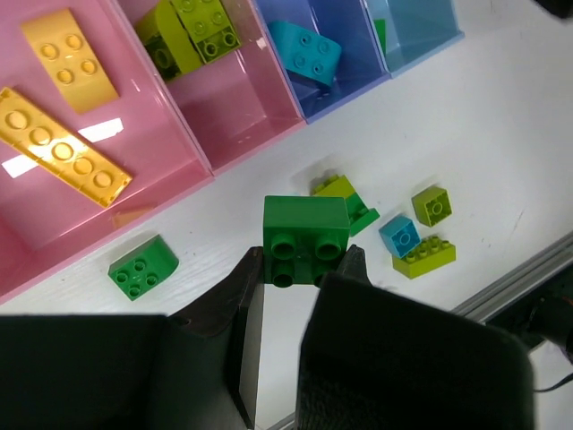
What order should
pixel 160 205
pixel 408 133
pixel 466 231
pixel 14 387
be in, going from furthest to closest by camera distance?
1. pixel 466 231
2. pixel 408 133
3. pixel 160 205
4. pixel 14 387

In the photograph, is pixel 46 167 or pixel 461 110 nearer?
pixel 46 167

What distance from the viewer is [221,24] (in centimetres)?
25.6

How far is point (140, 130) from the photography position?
27.3 cm

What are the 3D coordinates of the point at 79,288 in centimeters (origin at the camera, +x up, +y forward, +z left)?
(-5.8, 29.1, 17.3)

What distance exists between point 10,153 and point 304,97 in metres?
0.231

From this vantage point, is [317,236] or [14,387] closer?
[14,387]

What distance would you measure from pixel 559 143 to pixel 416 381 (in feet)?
1.819

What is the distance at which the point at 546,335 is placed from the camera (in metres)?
0.495

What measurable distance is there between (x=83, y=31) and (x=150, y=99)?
0.060m

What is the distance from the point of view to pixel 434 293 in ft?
1.464

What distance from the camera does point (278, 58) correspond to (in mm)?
230

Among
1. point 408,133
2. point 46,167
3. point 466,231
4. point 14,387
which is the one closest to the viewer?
point 14,387

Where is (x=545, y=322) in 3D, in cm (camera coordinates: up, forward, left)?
(-14.7, 49.3, -36.8)

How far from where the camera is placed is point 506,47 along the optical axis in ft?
1.255

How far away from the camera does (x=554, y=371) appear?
603mm

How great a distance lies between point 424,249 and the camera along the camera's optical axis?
0.390 meters

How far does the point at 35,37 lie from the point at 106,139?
0.075 meters

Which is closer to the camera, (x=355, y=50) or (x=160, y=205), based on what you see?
(x=160, y=205)

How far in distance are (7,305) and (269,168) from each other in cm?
23.9

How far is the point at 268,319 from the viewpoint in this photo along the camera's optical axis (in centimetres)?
36.6

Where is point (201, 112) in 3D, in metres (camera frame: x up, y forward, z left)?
(0.086, 0.286, 0.069)

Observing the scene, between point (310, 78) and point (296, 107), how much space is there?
0.052 meters
